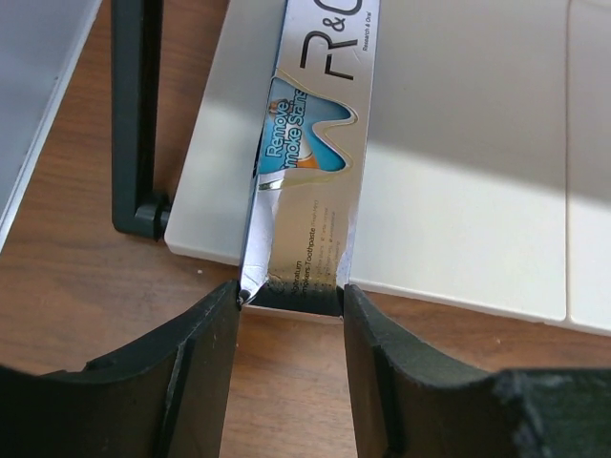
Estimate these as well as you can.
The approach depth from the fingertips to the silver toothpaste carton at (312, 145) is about 5.5 centimeters.
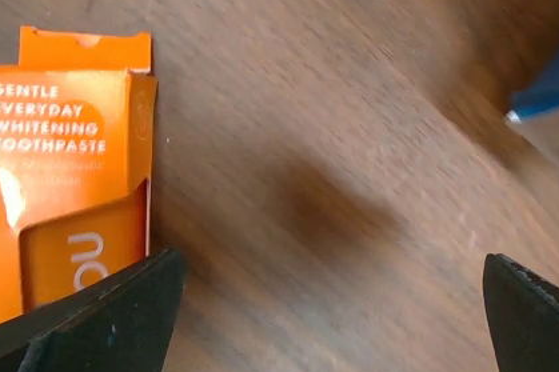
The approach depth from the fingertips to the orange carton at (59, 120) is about 1.7 centimeters.
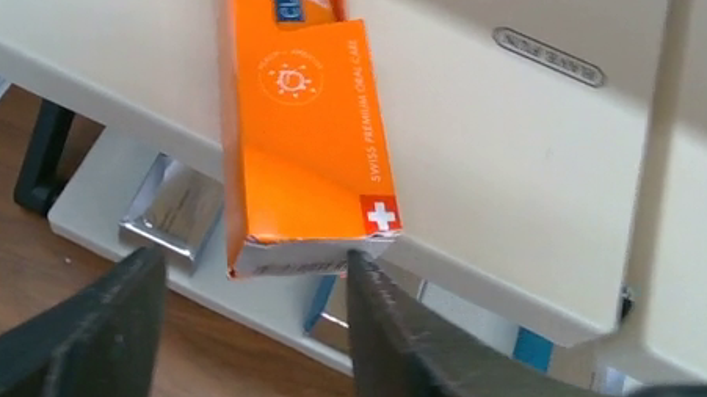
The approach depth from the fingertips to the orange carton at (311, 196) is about 1.0 centimeters.
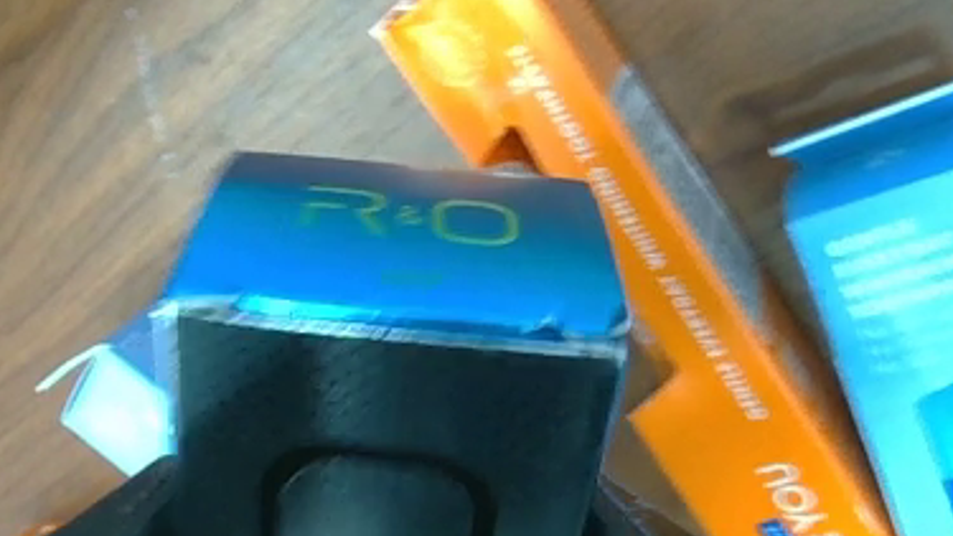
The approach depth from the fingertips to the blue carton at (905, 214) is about 5.0 centimeters.
